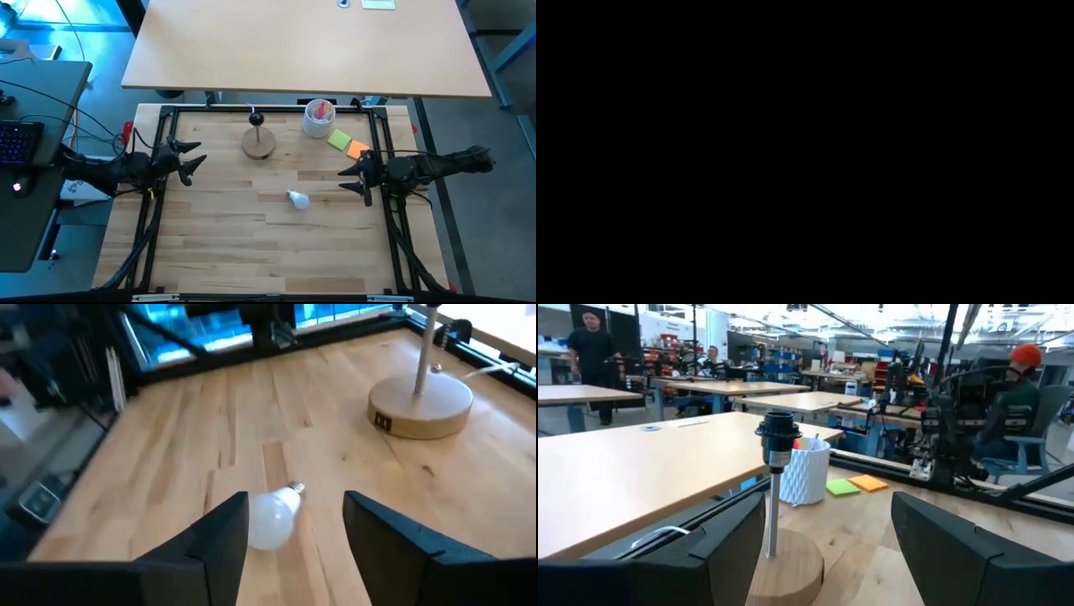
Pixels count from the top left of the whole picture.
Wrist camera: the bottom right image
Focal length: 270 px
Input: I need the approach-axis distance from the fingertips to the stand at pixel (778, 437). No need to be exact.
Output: Approx. 19 centimetres.
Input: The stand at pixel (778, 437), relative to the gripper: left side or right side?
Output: Left.
